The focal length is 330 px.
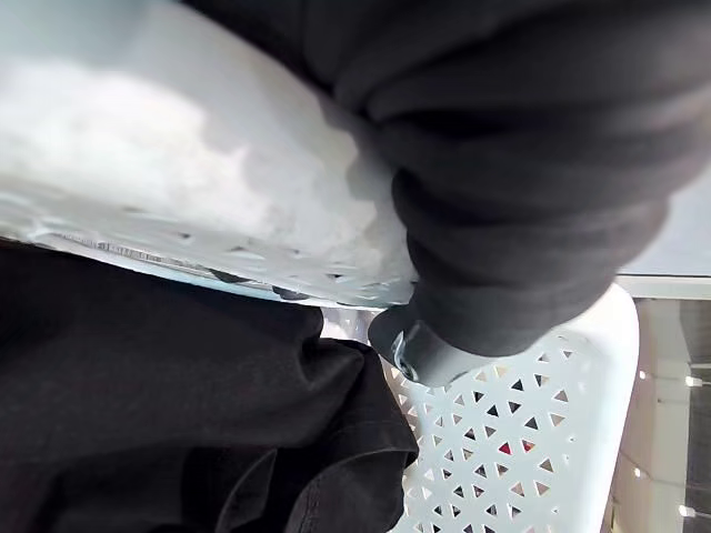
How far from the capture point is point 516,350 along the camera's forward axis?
0.083 meters

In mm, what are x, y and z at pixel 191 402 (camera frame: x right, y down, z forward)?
(-46, 34, 89)

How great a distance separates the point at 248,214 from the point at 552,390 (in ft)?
0.459

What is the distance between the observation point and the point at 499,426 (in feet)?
0.507

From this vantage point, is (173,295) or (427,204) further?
(173,295)

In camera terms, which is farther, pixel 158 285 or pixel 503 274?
pixel 158 285

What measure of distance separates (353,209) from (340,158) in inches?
0.41

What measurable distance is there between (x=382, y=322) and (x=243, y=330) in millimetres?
45

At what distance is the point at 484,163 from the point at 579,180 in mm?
13

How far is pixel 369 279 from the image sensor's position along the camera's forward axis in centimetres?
8.4

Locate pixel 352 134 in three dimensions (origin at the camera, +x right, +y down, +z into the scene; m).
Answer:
(-0.002, -0.026, 0.061)

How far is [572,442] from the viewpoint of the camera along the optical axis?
0.437 feet

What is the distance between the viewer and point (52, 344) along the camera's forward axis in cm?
7.5

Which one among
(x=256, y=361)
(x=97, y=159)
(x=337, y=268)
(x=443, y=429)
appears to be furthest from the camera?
(x=443, y=429)

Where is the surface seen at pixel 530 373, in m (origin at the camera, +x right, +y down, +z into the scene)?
(0.073, 0.043, 0.147)

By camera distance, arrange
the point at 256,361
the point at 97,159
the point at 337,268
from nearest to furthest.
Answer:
the point at 97,159 → the point at 337,268 → the point at 256,361

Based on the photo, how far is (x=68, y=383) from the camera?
0.075 metres

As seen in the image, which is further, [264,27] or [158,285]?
[158,285]

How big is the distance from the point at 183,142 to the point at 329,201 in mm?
25

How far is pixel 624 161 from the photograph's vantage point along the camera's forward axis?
43mm

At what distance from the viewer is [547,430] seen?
141 millimetres

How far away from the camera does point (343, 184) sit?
0.210ft

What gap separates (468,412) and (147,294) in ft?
0.484
